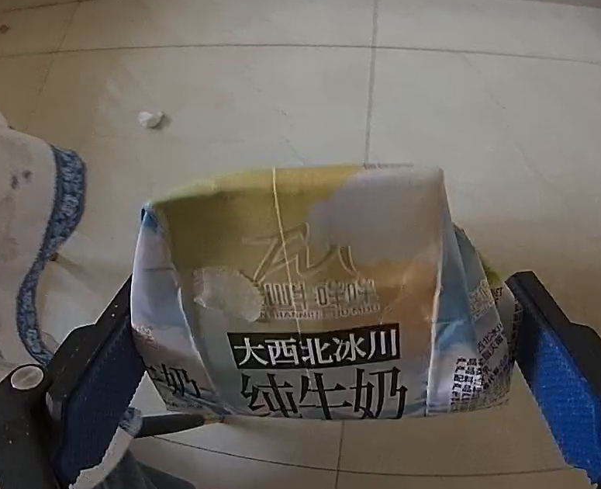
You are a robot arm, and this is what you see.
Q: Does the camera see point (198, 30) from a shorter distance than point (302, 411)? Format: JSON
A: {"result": false}
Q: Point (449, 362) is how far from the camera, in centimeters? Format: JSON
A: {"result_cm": 9.1}
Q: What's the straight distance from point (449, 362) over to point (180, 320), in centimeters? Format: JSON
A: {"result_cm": 5.4}
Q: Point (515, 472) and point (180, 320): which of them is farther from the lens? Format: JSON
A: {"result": "point (515, 472)"}
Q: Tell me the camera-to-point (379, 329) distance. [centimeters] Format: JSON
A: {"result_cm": 9.0}
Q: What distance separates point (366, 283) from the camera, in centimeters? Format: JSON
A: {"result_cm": 8.9}
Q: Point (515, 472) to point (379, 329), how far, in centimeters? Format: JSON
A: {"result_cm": 76.3}
